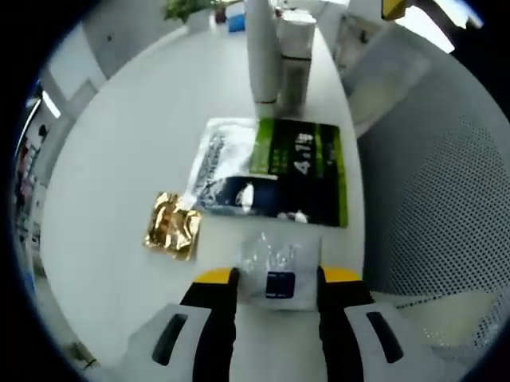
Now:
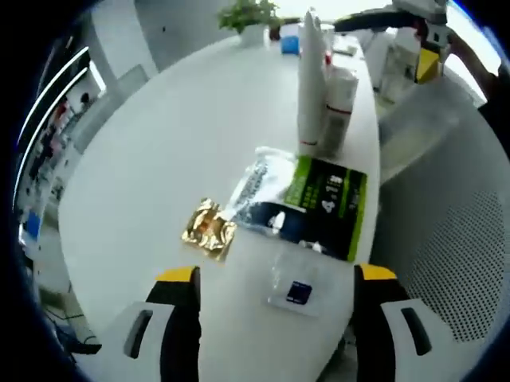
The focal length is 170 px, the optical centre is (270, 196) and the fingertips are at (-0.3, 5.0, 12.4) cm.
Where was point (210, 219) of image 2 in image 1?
[170, 214]
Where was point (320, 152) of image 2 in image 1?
[282, 111]
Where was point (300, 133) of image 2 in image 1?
[255, 95]
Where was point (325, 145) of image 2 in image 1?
[286, 102]
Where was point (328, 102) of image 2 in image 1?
[283, 52]
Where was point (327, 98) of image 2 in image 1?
[281, 48]
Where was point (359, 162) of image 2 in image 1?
[327, 115]
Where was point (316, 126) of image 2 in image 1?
[273, 81]
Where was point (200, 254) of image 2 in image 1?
[168, 258]
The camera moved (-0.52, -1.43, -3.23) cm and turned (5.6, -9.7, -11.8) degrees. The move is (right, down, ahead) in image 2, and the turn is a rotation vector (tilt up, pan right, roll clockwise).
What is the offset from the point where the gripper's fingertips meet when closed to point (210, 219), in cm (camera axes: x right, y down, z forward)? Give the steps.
Match in image 1: (170, 214)
Lens distortion: too large to triangulate
Depth ≈ 19.6 cm
Right of the camera ≈ -7.3 cm
Down from the camera ≈ 2.8 cm
From the fingertips = (right, down, depth) − fingertips = (-7.3, 2.8, 19.6) − (-0.3, 5.0, 12.4) = (-7.0, -2.2, 7.2) cm
If I closed now, would that point be between the fingertips? no
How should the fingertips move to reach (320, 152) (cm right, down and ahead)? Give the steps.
Match in image 1: (282, 111)
Lens distortion: too large to triangulate
Depth ≈ 20.8 cm
Right of the camera ≈ 6.5 cm
Down from the camera ≈ -5.7 cm
From the fingertips = (right, down, depth) − fingertips = (6.5, -5.7, 20.8) − (-0.3, 5.0, 12.4) = (6.8, -10.7, 8.4) cm
If I closed now, would that point be between the fingertips? no
